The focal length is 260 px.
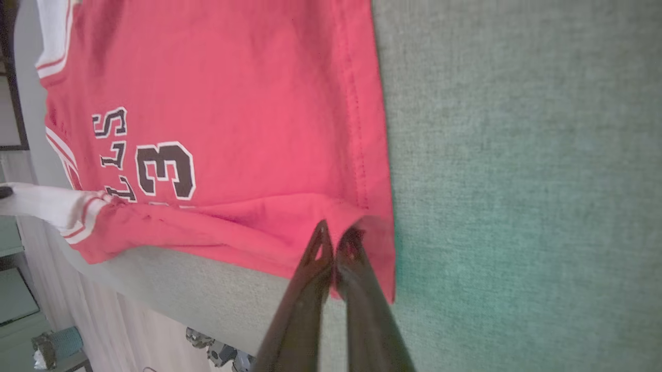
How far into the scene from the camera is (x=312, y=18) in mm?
115

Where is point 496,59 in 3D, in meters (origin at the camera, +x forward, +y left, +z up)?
(0.093, -0.062, 0.055)

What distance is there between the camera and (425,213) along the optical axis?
119mm

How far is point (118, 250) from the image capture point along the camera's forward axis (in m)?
0.267

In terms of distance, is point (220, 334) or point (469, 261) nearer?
point (469, 261)

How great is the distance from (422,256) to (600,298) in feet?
0.233

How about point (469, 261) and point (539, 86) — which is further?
point (469, 261)

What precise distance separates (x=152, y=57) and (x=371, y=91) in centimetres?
16.6

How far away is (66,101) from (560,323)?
442 millimetres

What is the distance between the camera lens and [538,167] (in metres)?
0.096

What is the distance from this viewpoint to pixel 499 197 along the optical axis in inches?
4.10

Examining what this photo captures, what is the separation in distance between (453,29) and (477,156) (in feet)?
0.166

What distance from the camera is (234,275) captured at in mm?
204

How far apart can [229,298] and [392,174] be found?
179mm

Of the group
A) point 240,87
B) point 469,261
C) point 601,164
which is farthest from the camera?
point 240,87

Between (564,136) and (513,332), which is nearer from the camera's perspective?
(564,136)

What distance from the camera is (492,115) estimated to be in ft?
0.323

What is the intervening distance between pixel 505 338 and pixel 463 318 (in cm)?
2.0

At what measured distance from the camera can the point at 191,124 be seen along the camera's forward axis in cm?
16.9

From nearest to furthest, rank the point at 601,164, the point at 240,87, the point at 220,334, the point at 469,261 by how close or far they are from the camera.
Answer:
the point at 601,164, the point at 469,261, the point at 240,87, the point at 220,334

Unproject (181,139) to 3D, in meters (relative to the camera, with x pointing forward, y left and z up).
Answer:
(0.177, 0.105, 0.047)

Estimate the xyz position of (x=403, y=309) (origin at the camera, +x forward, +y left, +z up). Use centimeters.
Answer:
(14.0, -4.0, -5.7)

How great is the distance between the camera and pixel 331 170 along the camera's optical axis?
128 mm
